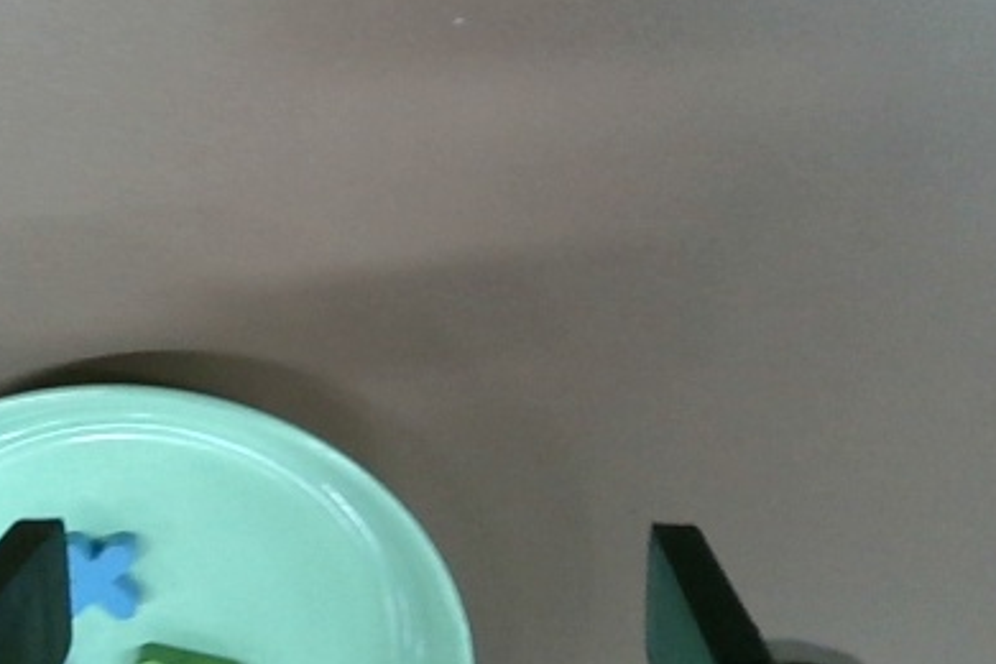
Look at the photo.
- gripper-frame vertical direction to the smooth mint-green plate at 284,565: Down
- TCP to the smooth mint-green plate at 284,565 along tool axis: 125 mm
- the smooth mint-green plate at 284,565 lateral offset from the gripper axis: Left 30 mm
